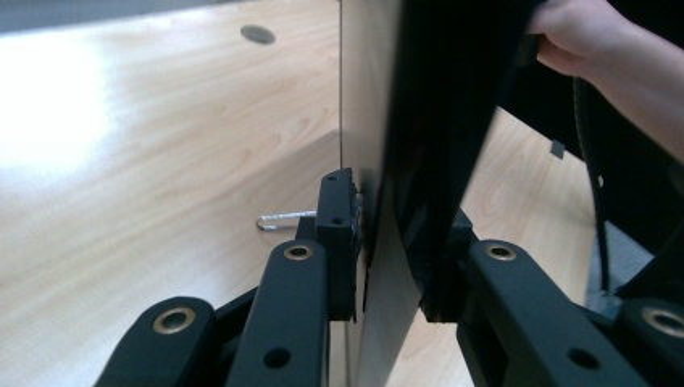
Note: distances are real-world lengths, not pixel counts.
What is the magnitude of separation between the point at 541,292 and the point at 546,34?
1.052 ft

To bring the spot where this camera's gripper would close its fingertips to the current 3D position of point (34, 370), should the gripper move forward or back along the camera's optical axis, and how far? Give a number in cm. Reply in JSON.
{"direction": "forward", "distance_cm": 7.8}

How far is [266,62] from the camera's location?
0.453m

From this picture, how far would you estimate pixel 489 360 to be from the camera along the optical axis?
7.0 centimetres

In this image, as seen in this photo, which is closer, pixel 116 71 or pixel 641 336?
pixel 641 336

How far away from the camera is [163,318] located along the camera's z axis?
2.36 inches

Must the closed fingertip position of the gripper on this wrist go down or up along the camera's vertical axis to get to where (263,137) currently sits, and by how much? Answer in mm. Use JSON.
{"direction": "up", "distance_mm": 60}

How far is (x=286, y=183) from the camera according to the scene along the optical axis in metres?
0.332

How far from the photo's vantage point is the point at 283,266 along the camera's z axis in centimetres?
7.1

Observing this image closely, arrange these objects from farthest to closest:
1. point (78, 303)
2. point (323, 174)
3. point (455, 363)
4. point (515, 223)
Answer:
point (515, 223) → point (323, 174) → point (455, 363) → point (78, 303)

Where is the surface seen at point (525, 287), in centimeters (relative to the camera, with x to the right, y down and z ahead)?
(3.4, 1.7, 6.4)

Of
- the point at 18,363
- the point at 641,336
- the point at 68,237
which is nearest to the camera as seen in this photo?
the point at 641,336

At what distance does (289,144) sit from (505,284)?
32.3 centimetres

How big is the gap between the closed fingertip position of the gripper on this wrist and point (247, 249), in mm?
190

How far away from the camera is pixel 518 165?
1.601ft

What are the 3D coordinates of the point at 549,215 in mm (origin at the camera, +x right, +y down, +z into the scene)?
(259, 27, 435)

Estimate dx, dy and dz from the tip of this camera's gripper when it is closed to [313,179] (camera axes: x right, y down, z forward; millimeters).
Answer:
(-38, -16, 235)

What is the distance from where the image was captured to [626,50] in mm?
306

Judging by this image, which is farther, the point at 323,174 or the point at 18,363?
the point at 323,174

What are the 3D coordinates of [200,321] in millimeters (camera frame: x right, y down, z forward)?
(-24, 22, 59)

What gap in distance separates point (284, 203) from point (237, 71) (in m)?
0.201

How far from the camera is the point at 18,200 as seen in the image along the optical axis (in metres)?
0.244

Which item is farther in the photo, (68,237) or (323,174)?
(323,174)

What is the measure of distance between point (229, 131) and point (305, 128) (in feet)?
0.275

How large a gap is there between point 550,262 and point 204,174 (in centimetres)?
36.8

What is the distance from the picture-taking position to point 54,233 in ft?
0.779

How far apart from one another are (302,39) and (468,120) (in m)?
0.526
